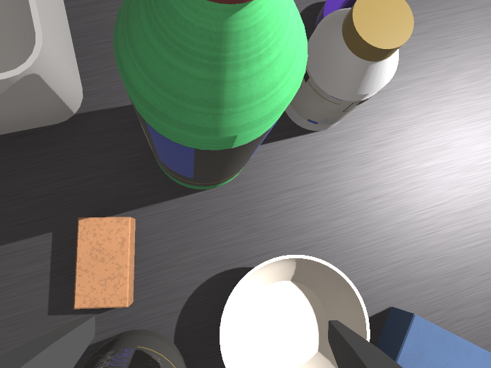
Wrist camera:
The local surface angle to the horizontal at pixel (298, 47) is 63°.
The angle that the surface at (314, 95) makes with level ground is 90°.
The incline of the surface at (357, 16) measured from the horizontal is 0°.
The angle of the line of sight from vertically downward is 11°.
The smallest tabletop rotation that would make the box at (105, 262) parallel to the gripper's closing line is 88°.
